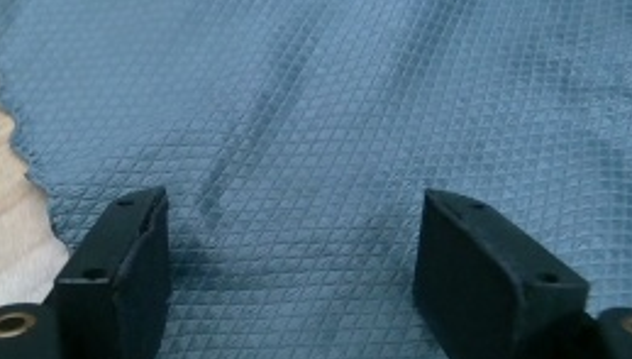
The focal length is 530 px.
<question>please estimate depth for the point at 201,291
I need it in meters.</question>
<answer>Its depth is about 0.093 m.</answer>
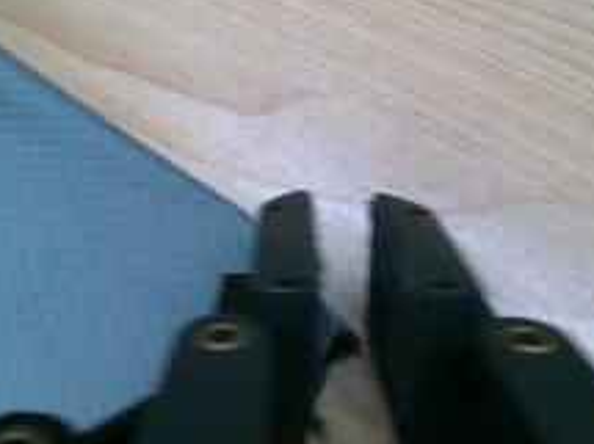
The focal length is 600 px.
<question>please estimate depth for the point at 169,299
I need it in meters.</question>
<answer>Its depth is about 0.100 m.</answer>
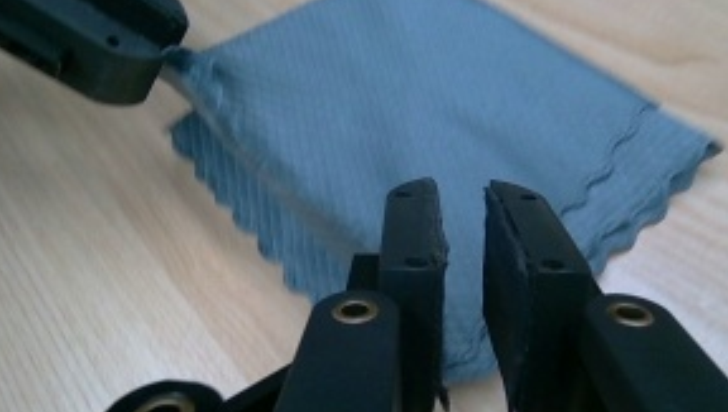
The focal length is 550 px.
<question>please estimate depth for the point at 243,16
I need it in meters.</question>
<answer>Its depth is about 0.231 m.</answer>
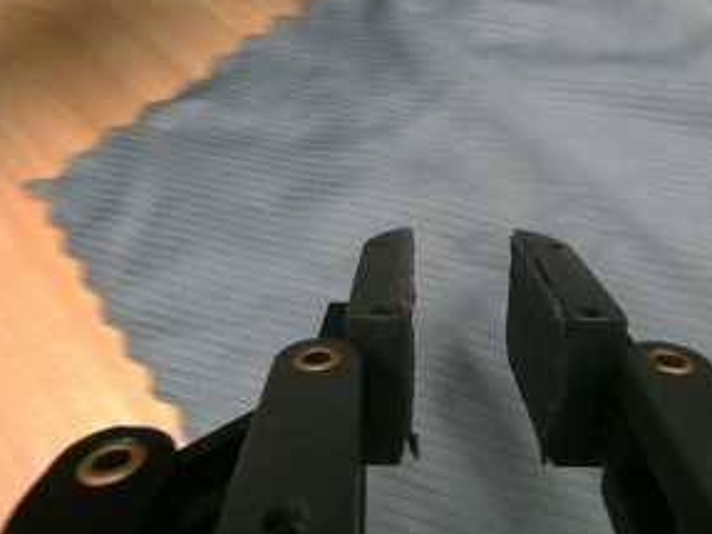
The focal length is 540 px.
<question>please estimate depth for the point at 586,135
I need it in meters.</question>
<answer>Its depth is about 0.150 m.</answer>
